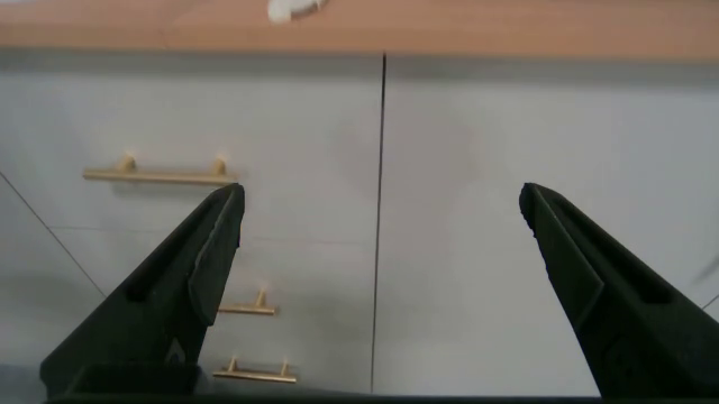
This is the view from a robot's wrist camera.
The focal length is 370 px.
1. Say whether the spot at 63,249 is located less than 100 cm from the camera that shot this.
Yes
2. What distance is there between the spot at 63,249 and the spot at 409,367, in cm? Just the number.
58.5
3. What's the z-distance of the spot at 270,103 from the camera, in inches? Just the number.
11.8
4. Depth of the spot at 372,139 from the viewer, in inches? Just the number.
12.6
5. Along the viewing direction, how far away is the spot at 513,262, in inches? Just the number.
17.4
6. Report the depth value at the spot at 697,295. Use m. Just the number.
0.472
